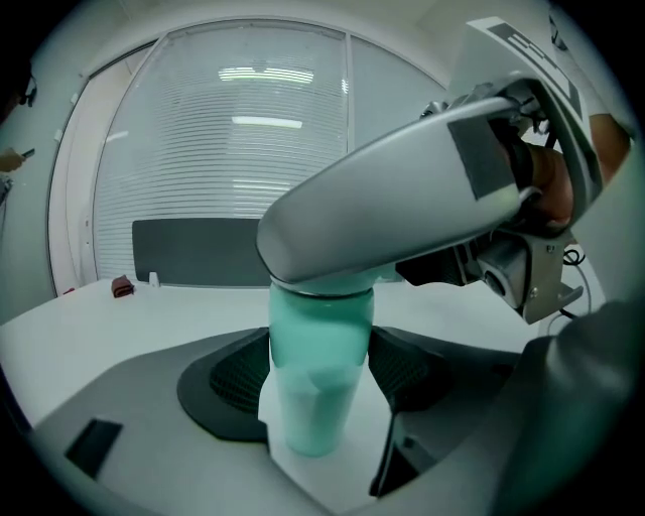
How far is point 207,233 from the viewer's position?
44.9 cm

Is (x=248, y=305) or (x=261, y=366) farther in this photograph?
(x=248, y=305)

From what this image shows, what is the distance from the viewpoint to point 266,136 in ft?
1.581

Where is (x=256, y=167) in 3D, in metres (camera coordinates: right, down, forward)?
(-0.243, -0.328, 0.494)

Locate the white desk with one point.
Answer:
[132,318]

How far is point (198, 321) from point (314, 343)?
390 millimetres

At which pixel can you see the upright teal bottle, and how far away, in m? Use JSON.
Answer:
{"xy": [319, 348], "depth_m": 0.064}

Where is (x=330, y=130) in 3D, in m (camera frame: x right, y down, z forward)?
(0.034, -0.537, 0.542)

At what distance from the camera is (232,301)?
1.369ft

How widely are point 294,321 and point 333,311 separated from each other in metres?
0.018

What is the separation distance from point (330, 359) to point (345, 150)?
719mm

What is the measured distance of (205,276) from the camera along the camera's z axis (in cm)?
47.1

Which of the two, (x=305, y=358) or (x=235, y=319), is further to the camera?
(x=235, y=319)

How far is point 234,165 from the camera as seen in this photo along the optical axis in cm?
46.9

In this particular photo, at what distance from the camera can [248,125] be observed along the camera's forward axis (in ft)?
1.488

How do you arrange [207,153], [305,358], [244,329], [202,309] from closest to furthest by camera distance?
[305,358]
[244,329]
[202,309]
[207,153]

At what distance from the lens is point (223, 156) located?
45.1cm

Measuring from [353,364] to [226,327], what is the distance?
0.342 meters

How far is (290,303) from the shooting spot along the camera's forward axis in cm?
6.4
